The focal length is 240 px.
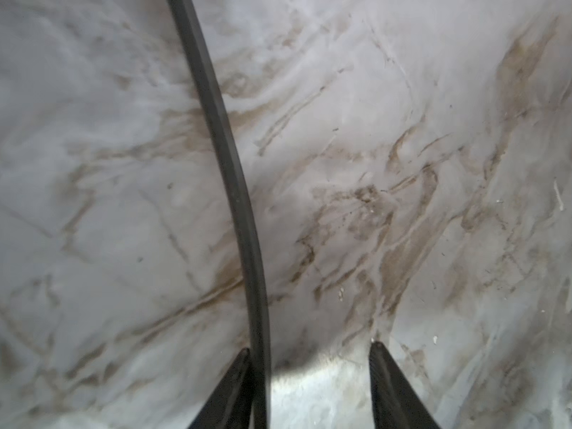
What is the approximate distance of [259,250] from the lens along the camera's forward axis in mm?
98

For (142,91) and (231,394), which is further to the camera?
(142,91)

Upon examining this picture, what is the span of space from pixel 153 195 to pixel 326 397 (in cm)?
10.6

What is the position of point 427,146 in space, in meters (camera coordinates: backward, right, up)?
(-0.111, 0.068, 0.030)

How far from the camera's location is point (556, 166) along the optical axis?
0.412ft

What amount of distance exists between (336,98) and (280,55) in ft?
0.089

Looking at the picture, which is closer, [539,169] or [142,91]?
[142,91]

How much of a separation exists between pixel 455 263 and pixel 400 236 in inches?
1.36

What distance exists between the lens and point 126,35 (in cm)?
8.9

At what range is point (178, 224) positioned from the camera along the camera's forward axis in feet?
0.304

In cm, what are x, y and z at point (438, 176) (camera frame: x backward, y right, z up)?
(-11.2, 7.4, 1.7)

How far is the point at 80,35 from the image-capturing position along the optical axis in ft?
0.286

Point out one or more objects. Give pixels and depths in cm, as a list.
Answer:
- strap (225, 148): 9.5 cm

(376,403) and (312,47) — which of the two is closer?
(376,403)

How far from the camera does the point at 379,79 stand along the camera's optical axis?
10.6 centimetres

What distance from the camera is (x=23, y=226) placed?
0.278 feet

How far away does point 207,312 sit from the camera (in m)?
0.095
